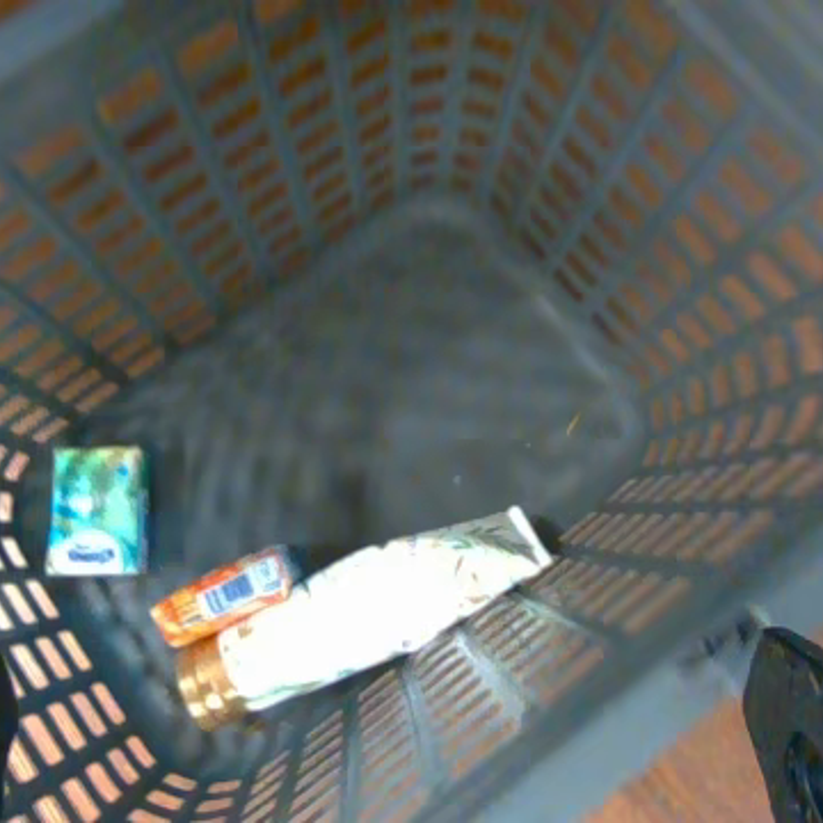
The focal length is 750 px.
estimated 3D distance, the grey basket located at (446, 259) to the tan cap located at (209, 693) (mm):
294
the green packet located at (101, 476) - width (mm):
52
